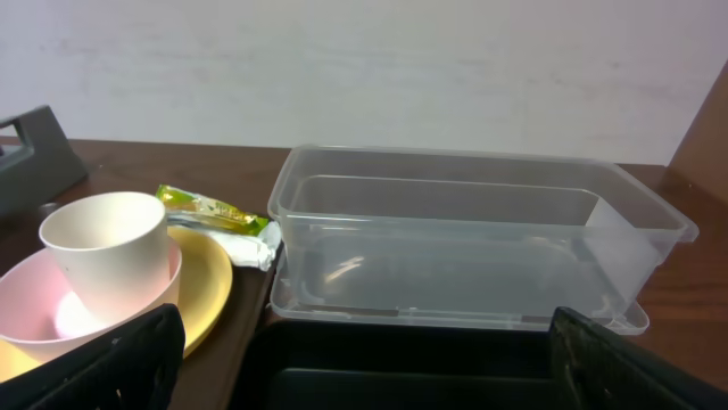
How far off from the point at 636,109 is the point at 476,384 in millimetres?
544

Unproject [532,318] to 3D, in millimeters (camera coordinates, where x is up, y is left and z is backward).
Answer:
(-95, -143, -305)

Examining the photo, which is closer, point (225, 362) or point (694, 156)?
point (225, 362)

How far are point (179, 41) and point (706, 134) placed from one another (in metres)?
0.806

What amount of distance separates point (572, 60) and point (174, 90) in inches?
23.73

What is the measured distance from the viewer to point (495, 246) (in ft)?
0.913

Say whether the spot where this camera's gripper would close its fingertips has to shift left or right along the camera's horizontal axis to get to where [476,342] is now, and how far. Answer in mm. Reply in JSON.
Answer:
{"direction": "right", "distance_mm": 86}

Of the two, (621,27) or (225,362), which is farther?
(621,27)

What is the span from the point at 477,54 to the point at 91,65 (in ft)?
1.891

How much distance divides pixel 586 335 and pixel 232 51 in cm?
57.5

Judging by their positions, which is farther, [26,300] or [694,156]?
[694,156]

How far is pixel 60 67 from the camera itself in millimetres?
554

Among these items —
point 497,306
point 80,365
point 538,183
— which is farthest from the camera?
point 538,183

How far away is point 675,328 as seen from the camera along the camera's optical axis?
1.043ft

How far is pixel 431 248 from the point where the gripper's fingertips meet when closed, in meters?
0.194

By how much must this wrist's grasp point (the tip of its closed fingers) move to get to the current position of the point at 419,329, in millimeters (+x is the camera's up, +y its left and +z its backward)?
(-60, -44, -183)

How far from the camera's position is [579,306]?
315 mm

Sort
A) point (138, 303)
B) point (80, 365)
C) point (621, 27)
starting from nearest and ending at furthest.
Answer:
point (80, 365) → point (138, 303) → point (621, 27)

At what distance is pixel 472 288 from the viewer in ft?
0.988

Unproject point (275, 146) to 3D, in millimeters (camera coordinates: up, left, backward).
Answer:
(94, 140, -611)

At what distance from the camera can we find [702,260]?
402 millimetres

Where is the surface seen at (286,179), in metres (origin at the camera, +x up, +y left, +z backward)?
(0.020, 0.062, -0.310)

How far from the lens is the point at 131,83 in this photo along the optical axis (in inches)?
22.19

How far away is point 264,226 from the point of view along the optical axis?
1.274 ft

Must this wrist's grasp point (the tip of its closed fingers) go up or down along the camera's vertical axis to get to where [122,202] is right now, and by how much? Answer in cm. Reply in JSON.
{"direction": "up", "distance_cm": 3.6}

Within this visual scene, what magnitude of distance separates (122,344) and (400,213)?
1.070 feet

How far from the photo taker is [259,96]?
0.570 metres
